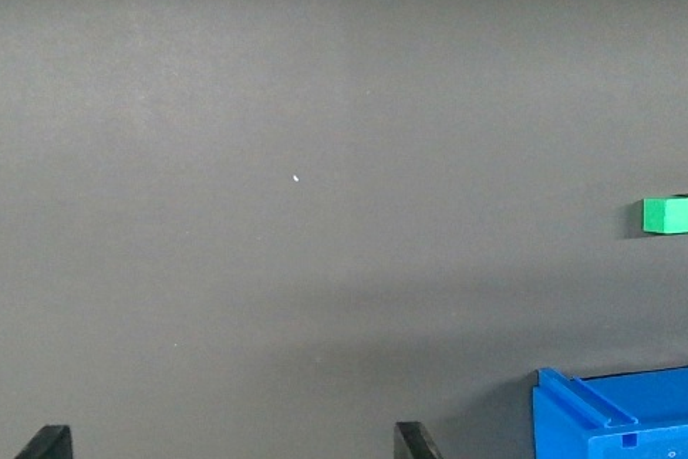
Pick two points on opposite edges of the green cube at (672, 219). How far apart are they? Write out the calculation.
Real size ≈ 3.8 cm
Endpoints: (672, 196), (672, 233)
Size in pixels = 233 − 196 = 37 px
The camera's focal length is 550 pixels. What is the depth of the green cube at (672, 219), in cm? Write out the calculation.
Depth = focal length × real size ÷ size in pixels = 550 × 3.8 ÷ 37 = 56.5 cm
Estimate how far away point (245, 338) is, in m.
0.61
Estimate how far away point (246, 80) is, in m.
0.56
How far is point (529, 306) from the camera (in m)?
0.60
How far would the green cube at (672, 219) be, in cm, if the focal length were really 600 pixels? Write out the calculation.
Depth = focal length × real size ÷ size in pixels = 600 × 3.8 ÷ 37 = 61.6 cm
